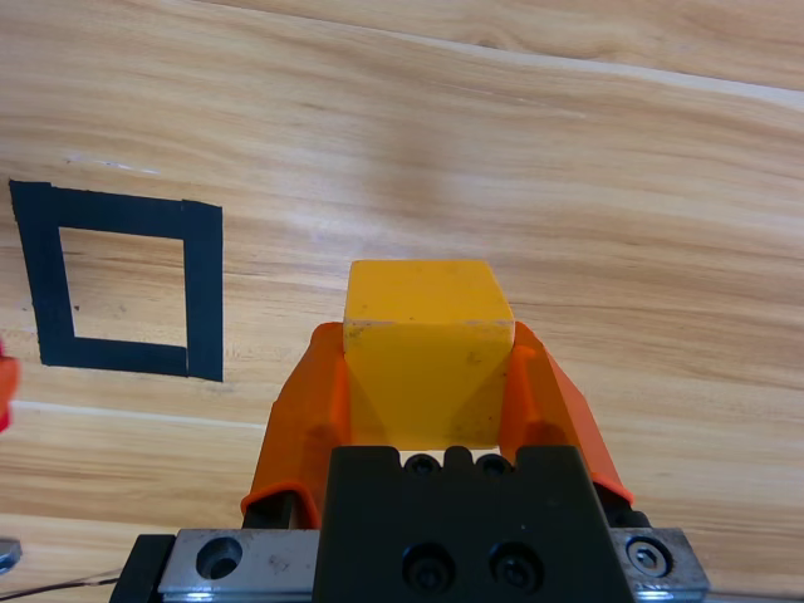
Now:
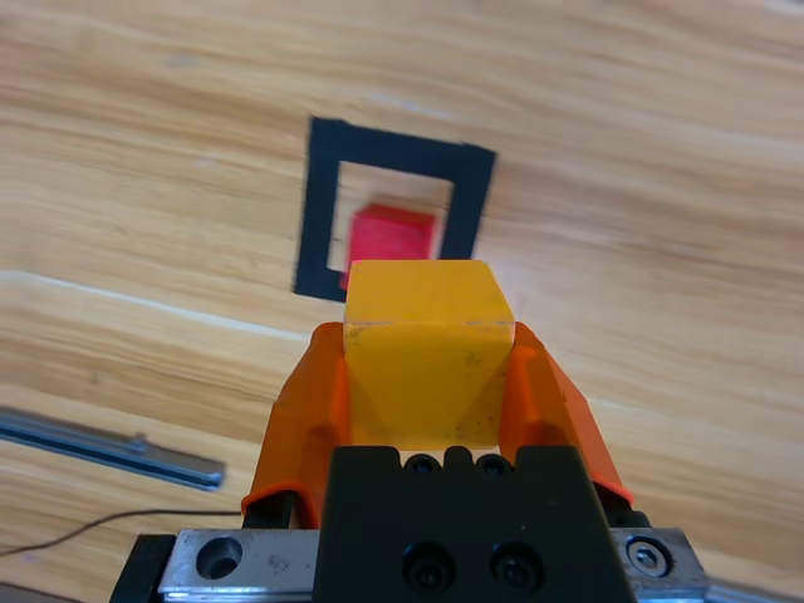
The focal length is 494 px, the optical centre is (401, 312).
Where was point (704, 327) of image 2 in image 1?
hidden
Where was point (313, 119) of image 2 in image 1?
[13, 184]
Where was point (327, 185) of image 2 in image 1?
[48, 252]
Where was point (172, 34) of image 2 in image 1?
out of view
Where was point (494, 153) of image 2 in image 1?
[218, 209]
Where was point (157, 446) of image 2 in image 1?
out of view
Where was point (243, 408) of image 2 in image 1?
[21, 484]
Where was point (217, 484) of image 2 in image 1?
[9, 563]
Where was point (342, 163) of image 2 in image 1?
[59, 229]
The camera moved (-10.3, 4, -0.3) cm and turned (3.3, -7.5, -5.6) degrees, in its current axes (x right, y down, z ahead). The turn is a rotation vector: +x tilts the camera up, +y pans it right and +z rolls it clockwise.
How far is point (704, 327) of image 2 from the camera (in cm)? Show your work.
In image 1: hidden, so can't triangulate
Estimated depth ~ 27.6 cm
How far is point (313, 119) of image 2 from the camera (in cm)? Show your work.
In image 1: (13, 184)
Lens distortion: small
With the camera's turn undone = (13, 184) rotated by (-3.3, 7.5, 5.6) degrees = (124, 193)
Shift in x = 124 - 313 = -189 px
Pixels from centre = 124 - 401 = -277 px
Depth = (focal length * move right - pixels from centre * move ahead) / shift = (494 * (-10.3) - (-277) * (-0.3)) / (-189) = (-5088.2 - 83.1) / (-189) = -5171.3 / (-189) = 27.4 cm
